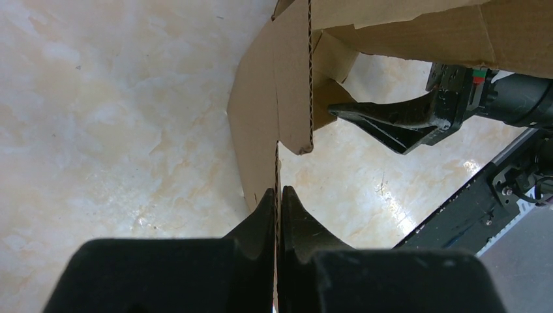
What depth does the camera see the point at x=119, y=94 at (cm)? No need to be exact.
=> Looks like 25 centimetres.
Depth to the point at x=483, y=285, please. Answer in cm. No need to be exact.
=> 3 centimetres from the camera.
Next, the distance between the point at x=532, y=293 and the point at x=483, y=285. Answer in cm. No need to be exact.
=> roughly 69 centimetres
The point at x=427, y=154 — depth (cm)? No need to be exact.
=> The camera is 37 centimetres from the point at x=427, y=154.
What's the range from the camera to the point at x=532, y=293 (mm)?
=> Depth: 510 millimetres.
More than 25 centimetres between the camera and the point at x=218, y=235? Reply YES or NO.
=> YES
